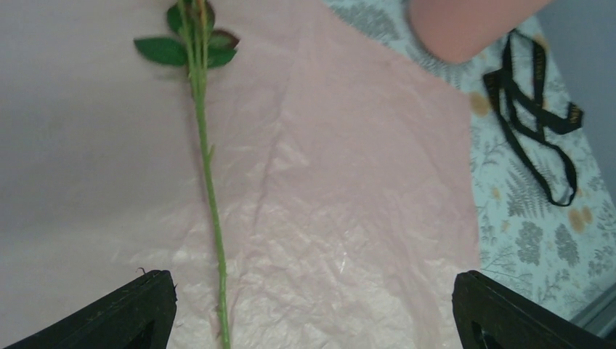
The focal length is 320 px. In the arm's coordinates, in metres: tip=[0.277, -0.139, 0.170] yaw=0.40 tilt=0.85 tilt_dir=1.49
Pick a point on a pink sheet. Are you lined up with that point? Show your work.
Pink sheet: at (341, 136)
Where the gripper would land if lowered vertically: (217, 278)
Offset right in the picture ≈ 0.115 m
Offset up in the picture ≈ 0.136 m
Picture right, in the arm's axes = (cos(yaw), sin(yaw)) = (cos(0.40), sin(0.40)) = (0.921, 0.389)
Picture up, in the arm's axes = (-sin(yaw), cos(yaw)) = (-0.389, 0.921)
Move = offset right × picture right + offset up × picture up = 0.115 × (0.921, 0.389) + 0.136 × (-0.389, 0.921) = (0.053, 0.170) m
New position = tip + move = (0.277, -0.139) + (0.053, 0.170) = (0.330, 0.031) m
Length of the move = √(0.053² + 0.170²) = 0.178 m
Lined up (within 0.02 m)? 0.178 ≥ 0.02, so no
